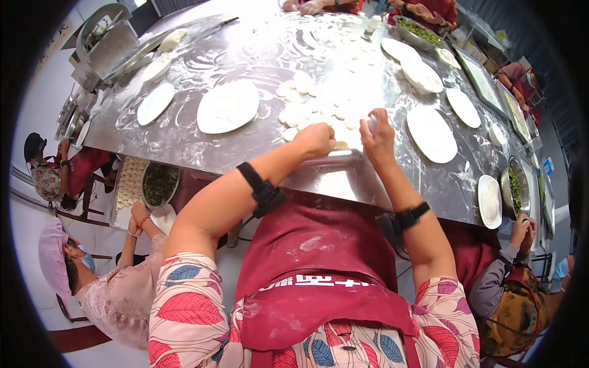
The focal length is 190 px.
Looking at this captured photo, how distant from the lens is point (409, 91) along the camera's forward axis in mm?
482

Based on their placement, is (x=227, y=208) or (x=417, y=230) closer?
(x=227, y=208)

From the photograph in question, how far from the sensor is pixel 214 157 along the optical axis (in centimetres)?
43.5

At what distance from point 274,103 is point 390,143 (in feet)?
1.046

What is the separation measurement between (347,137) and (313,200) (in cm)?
18.1

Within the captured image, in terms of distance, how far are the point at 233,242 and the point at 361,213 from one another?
723 mm

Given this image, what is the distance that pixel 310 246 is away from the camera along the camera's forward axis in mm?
373

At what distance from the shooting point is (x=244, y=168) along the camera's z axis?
0.279 m

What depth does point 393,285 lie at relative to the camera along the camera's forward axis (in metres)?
0.365

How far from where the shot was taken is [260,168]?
278mm

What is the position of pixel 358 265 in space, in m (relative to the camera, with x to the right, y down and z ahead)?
(0.122, 0.150, 0.337)

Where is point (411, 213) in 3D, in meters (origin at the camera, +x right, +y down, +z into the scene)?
(0.206, 0.044, 0.293)

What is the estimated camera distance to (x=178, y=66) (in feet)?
1.738

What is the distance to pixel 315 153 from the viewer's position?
0.321 m

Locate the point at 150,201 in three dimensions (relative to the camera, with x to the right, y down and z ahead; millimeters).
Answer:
(-654, 51, 647)

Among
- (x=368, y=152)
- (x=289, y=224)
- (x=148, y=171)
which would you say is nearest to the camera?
(x=368, y=152)

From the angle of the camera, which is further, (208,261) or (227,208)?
(227,208)

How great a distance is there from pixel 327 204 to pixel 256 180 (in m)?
0.229

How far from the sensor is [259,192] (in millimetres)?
282

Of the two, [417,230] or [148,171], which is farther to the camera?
[148,171]

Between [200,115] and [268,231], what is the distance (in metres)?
0.369

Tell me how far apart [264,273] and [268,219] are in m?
0.138

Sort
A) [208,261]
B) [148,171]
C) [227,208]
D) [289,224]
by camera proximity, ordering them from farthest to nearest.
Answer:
[148,171] → [289,224] → [227,208] → [208,261]
